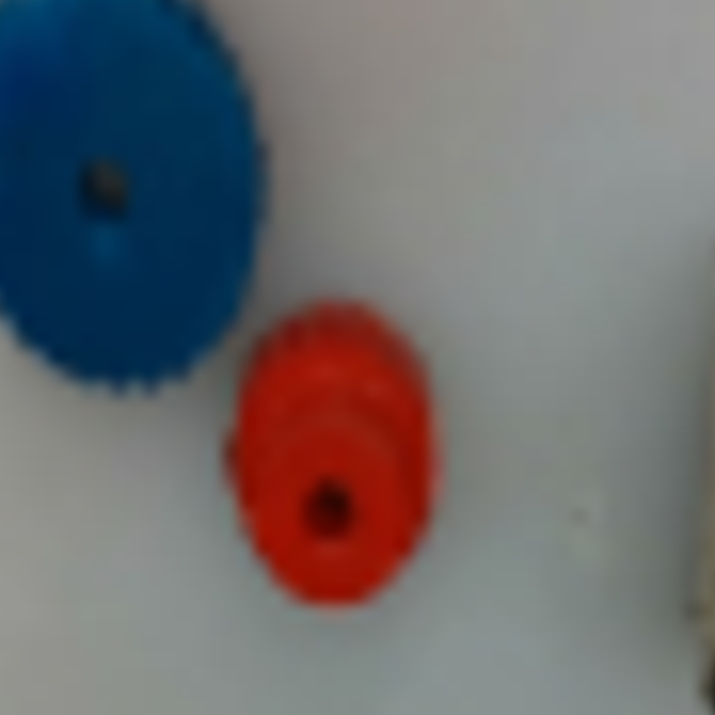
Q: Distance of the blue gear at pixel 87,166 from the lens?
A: approx. 28.4 cm
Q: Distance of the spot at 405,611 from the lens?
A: approx. 33.6 cm
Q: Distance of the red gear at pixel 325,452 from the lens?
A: approx. 28.9 cm
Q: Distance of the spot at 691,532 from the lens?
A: approx. 32.6 cm
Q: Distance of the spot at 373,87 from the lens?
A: approx. 29.3 cm
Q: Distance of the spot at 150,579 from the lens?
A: approx. 33.9 cm
